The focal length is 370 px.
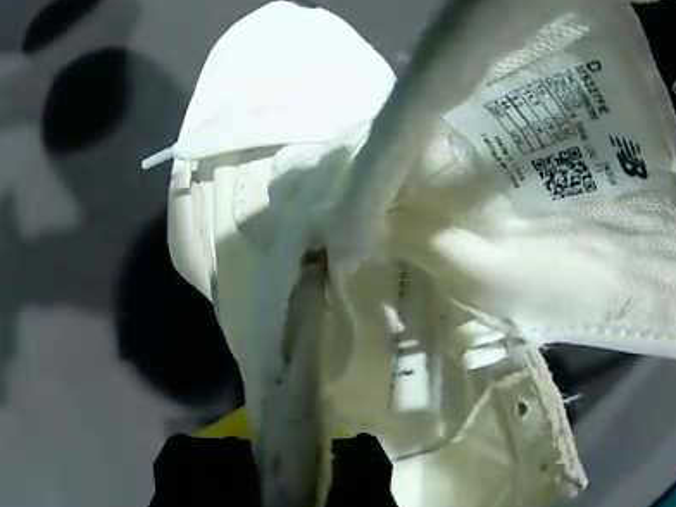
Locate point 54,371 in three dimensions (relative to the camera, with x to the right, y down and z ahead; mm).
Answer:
(-151, 63, 145)

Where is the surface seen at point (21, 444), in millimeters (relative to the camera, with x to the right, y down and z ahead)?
(-187, 115, 134)

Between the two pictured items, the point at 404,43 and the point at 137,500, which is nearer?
the point at 137,500

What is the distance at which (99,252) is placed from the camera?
155 mm

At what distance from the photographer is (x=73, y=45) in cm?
15.8

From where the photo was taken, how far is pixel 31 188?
14.9 cm

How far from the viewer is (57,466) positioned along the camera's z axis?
13.8 cm

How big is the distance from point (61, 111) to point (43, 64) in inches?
1.88

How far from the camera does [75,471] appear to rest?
14.0 centimetres

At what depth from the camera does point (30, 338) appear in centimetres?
14.3

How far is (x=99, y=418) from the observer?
148mm

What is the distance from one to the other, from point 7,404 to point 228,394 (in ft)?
0.475

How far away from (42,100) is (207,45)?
0.109m

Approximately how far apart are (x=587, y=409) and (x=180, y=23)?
371 millimetres

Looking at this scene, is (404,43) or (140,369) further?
(404,43)

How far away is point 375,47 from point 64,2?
22.2cm

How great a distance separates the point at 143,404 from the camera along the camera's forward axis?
0.504ft

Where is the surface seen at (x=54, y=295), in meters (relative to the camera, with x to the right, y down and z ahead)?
(-0.148, 0.021, 0.149)

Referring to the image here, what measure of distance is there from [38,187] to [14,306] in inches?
2.74

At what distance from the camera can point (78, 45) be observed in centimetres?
15.9
